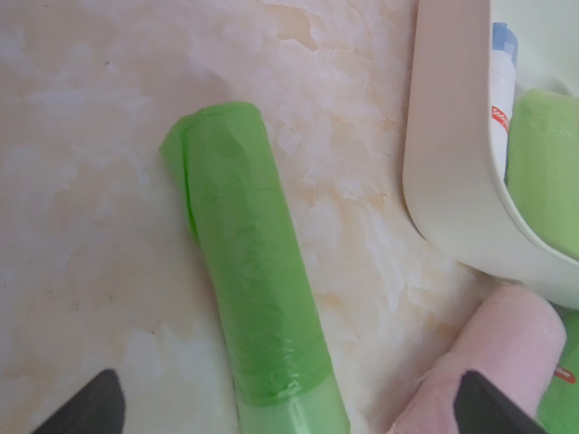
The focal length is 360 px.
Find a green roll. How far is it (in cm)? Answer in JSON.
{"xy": [216, 149], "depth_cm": 15.3}
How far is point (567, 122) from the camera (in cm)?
29.1
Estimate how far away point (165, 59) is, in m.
0.195
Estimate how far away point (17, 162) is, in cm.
15.2
